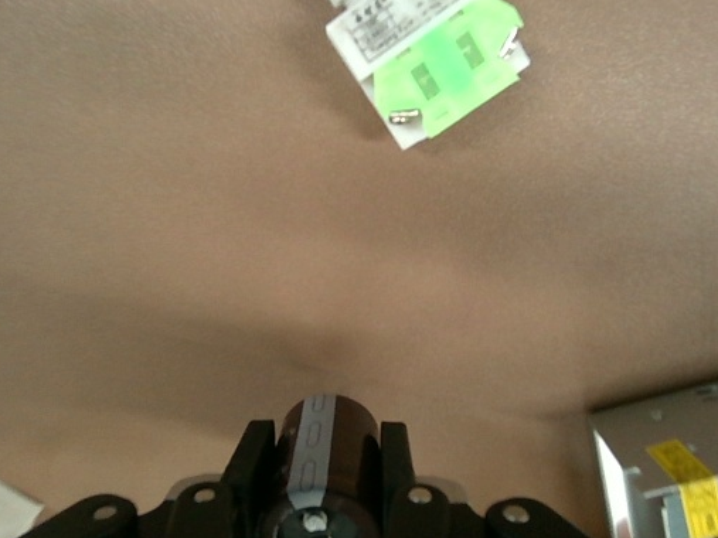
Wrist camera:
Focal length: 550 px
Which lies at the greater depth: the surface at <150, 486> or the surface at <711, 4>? surface at <150, 486>
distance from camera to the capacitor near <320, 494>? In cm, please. 12.5
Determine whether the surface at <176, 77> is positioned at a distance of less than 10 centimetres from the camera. no
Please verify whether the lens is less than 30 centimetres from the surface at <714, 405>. yes
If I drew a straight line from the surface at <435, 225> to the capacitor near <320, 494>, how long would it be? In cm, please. 8.2
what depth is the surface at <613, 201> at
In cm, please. 16.3
